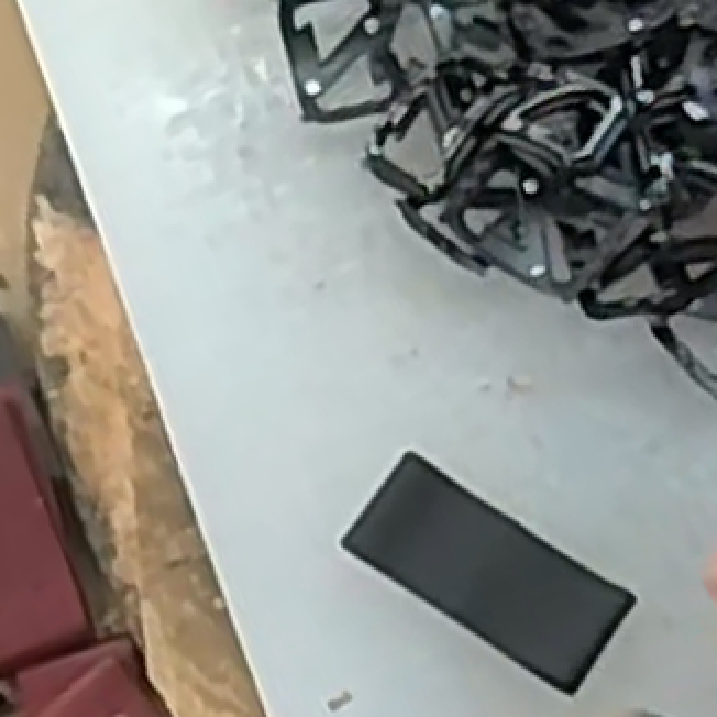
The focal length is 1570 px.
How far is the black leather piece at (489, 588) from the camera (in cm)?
34.7
